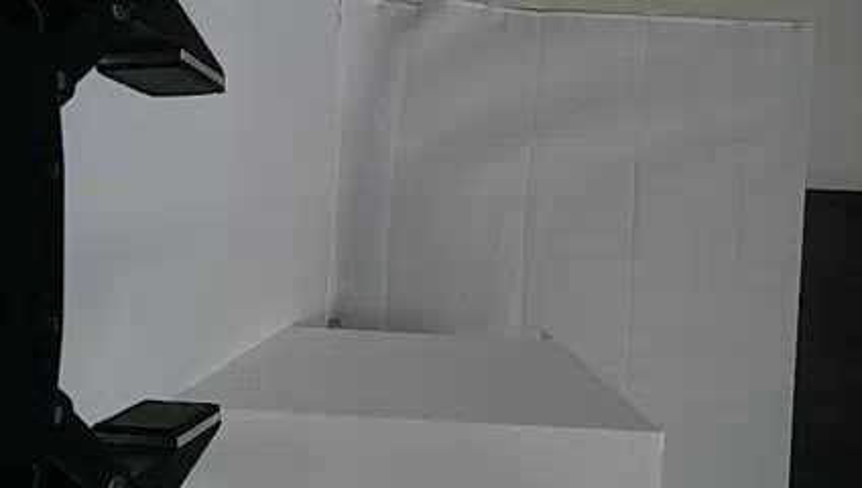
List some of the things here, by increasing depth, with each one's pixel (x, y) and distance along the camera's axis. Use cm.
white cardboard panel: [253, 448], 35.0 cm
white box: [305, 407], 36.4 cm
white cardboard panel: [198, 226], 40.0 cm
white cardboard panel: [580, 196], 92.0 cm
white cardboard panel: [466, 123], 92.1 cm

